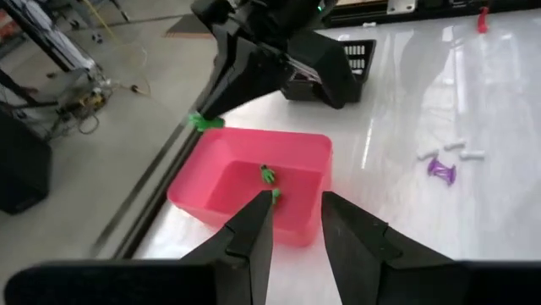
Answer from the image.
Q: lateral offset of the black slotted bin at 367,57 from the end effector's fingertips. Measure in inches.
Right: 5.7 in
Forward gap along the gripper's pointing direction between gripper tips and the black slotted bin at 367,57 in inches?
15.2 in
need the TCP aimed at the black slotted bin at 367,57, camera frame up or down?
Up
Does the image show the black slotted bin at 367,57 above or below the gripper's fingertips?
Above
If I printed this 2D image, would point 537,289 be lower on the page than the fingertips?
Yes
